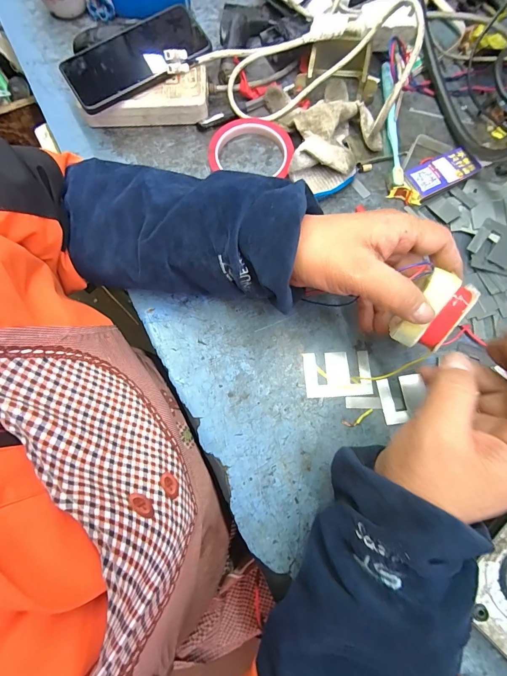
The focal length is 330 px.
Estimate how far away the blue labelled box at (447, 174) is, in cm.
37.8
